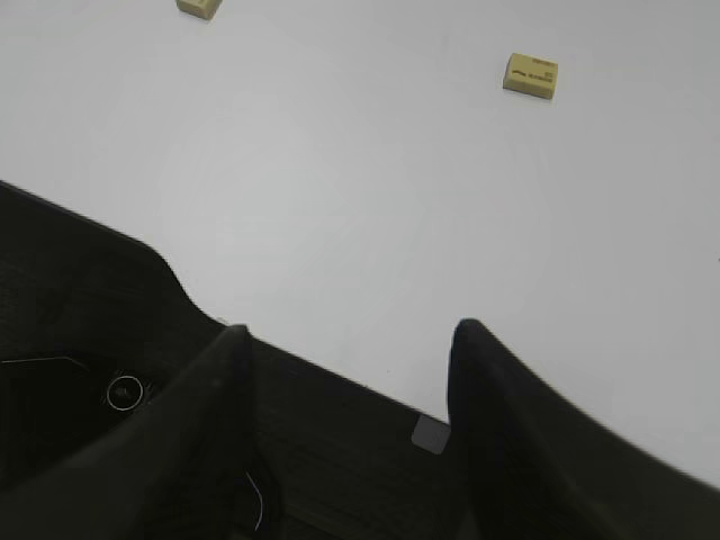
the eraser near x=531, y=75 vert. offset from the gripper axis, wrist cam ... 27 mm up
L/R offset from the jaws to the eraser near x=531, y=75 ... 119 mm to the right
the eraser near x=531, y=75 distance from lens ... 361 mm
